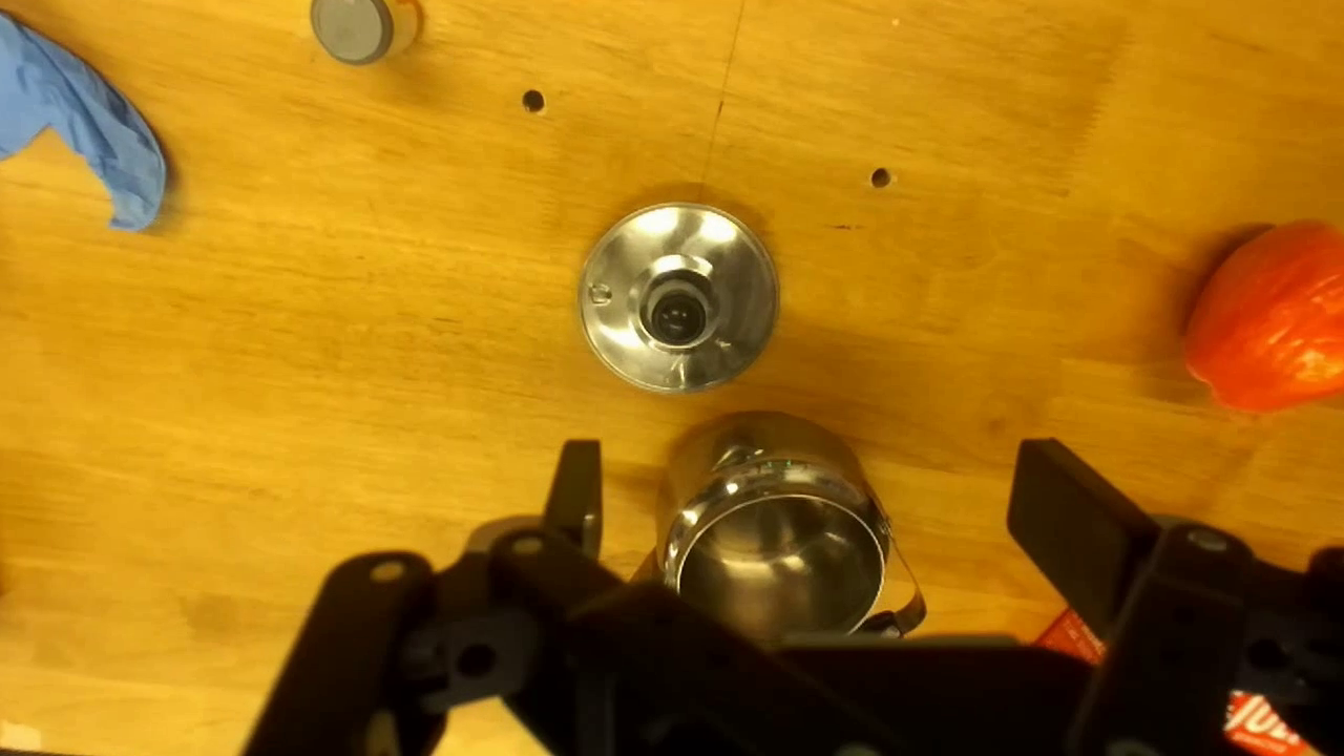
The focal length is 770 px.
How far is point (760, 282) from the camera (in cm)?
36.3
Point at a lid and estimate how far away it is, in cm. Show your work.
Position in the image: (678, 287)
Endpoints: (579, 297), (777, 297)
Apparent size = 777 − 579 = 198 px
Physical size ≈ 9.5 cm
Depth = focal length × physical size ÷ apparent size = 770 × 9.5 ÷ 198 = 36.9 cm
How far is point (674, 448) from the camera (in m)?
0.41
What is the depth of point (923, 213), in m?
0.36
